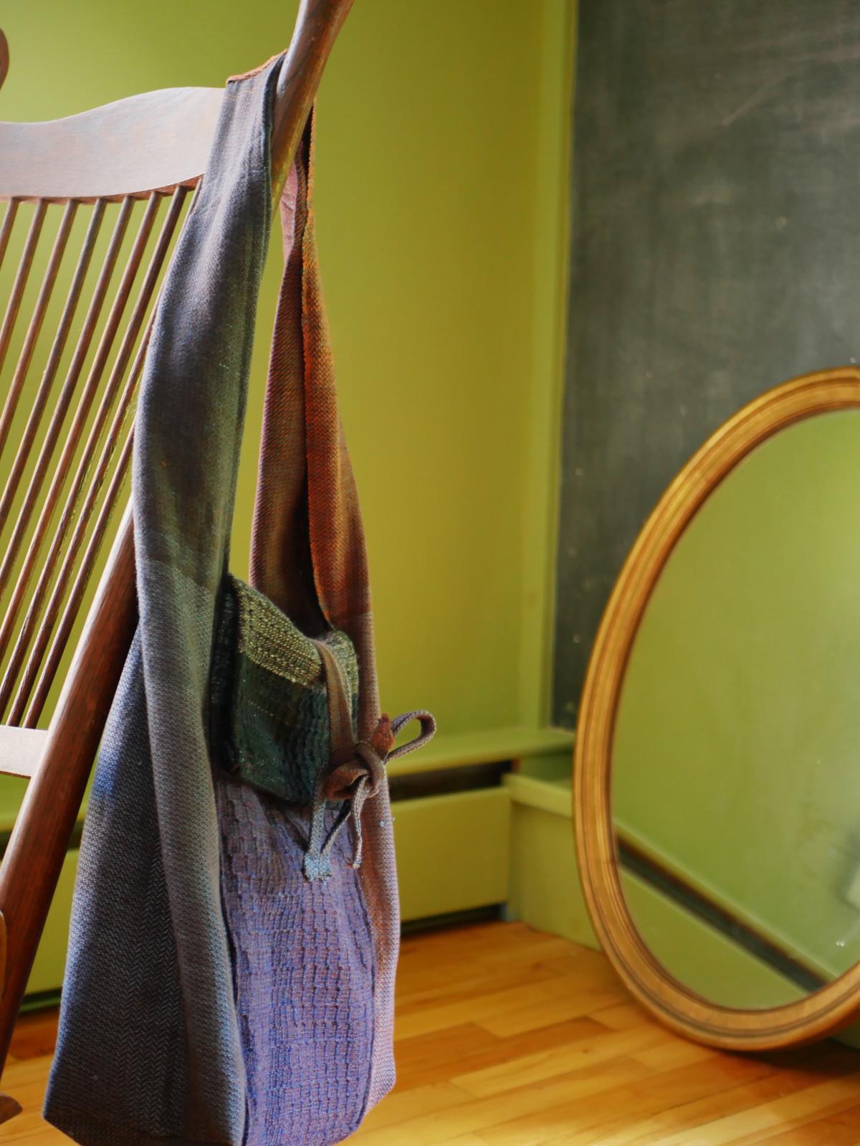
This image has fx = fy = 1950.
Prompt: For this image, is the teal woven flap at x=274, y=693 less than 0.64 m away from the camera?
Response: no

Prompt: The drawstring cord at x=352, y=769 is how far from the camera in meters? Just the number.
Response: 1.21

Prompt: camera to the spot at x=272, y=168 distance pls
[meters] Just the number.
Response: 1.17

